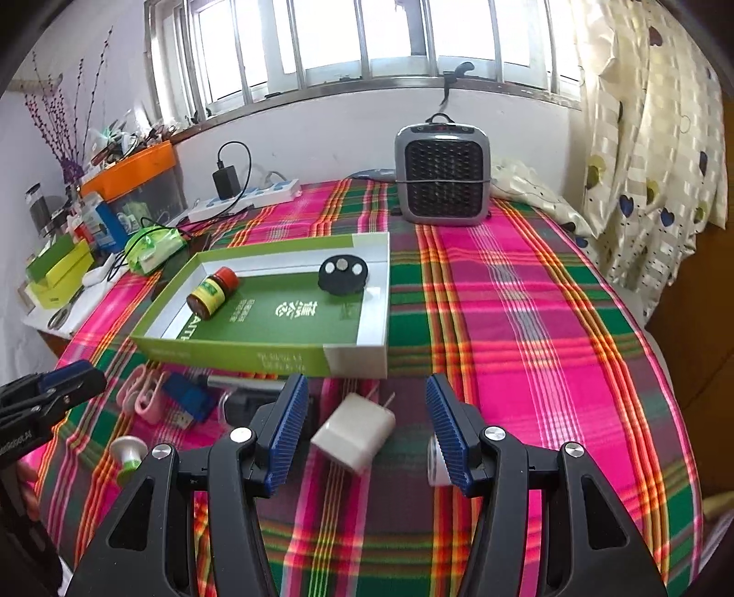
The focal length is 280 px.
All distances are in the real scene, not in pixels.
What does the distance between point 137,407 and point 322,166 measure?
1.885 feet

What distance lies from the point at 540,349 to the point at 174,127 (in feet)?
2.72

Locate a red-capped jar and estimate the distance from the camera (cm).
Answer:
(211, 294), 24.9 cm

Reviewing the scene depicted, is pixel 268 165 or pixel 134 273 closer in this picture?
pixel 134 273

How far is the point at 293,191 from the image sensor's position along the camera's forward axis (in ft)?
1.66

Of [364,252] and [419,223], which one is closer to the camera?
[364,252]

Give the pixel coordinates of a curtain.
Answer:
(655, 138)

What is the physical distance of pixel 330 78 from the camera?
46.7 centimetres

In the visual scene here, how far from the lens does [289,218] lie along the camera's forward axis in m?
0.43

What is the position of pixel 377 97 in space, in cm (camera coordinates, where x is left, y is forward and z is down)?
(-2.6, 45.8, -42.7)

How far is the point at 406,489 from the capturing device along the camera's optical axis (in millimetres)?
132

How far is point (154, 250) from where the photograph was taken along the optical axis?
1.126ft

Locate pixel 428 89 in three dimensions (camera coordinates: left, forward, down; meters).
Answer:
(-0.128, 0.431, -0.438)

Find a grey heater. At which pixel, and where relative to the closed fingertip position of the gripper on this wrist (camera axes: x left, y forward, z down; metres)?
[442,177], offset (-0.091, 0.173, -0.192)

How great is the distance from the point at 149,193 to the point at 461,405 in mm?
761

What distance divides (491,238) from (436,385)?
0.27 m

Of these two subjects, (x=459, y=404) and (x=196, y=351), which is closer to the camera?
(x=459, y=404)

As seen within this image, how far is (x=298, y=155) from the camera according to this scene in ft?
1.83

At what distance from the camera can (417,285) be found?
0.863 ft

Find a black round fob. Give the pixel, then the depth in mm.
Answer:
[343, 274], 258 mm

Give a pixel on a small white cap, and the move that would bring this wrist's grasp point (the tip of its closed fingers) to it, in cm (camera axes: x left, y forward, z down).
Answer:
(433, 462), offset (-3.7, 0.8, 4.9)

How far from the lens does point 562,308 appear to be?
0.21m

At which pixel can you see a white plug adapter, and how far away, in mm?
(353,430), 145 mm
